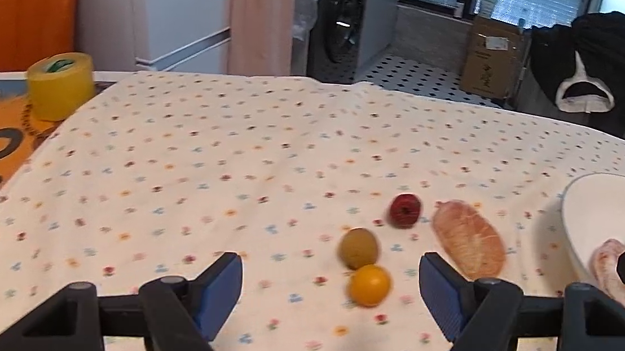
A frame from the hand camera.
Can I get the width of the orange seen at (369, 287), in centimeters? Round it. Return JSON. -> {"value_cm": 3}
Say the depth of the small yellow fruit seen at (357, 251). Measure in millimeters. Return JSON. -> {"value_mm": 260}
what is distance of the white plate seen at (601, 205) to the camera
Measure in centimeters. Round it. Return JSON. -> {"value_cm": 32}
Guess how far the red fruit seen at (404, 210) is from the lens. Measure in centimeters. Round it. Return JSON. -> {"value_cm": 30}
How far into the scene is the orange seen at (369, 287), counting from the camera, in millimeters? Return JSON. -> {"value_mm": 236}
